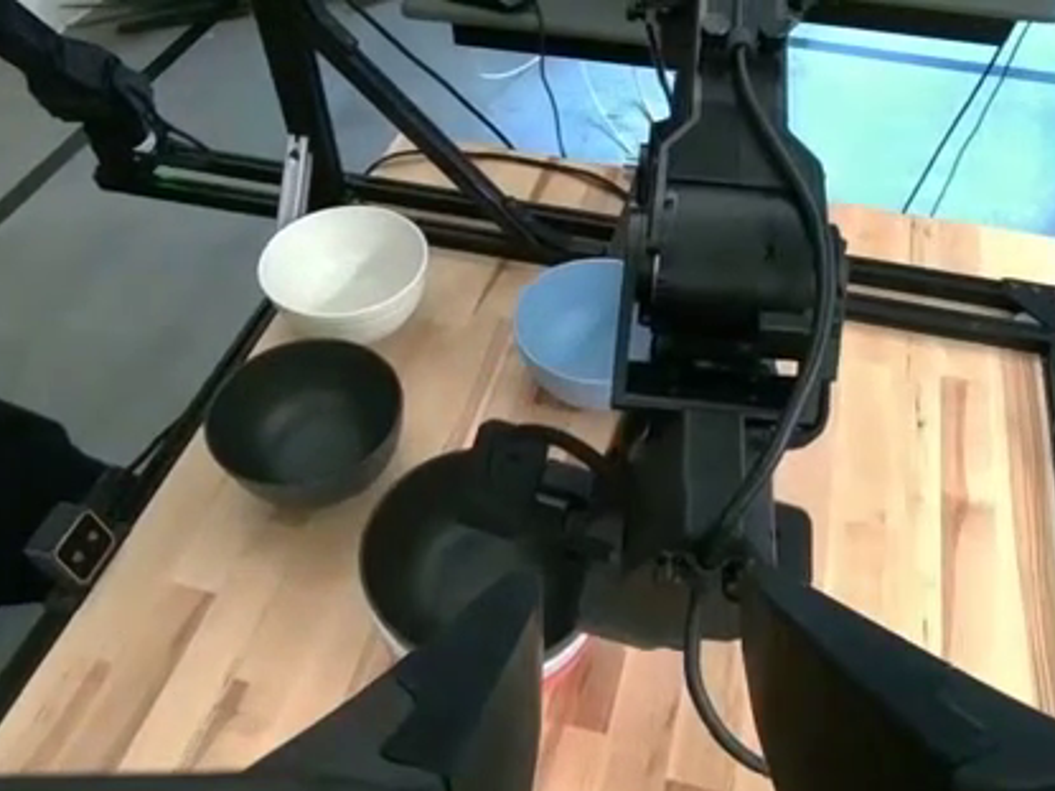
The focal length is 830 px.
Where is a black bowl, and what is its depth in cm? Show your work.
Location: (301, 428)
Opposite edges: (207, 423), (400, 423)
Size in pixels = 400 - 207 = 193 px
Physical size ≈ 14.7 cm
Distance from the camera = focal length * physical size / size in pixels = 830 * 14.7 / 193 = 63.2 cm
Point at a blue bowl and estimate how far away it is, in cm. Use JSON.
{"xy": [568, 309], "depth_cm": 75.8}
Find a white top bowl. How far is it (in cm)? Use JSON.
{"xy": [347, 255], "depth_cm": 79.8}
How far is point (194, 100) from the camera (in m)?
2.647
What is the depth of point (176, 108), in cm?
262.4
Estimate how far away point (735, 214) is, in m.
0.298
